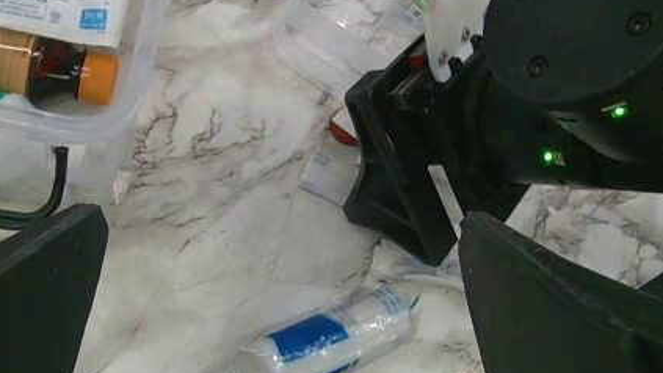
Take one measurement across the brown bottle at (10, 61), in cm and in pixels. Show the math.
Real span ≈ 3.1 cm
Opposite edges: (4, 91), (18, 31)
Span in pixels = √((18 - 4)² + (91 - 31)²) = 62 px
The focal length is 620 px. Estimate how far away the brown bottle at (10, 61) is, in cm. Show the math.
Depth = focal length × real span / span in pixels = 620 × 3.1 / 62 = 31.0 cm
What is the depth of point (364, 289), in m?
0.364
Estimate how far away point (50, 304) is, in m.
0.118
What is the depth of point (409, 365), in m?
0.354
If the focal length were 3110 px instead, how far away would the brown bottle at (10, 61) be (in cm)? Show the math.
Depth = focal length × real span / span in pixels = 3110 × 3.1 / 62 = 155.5 cm
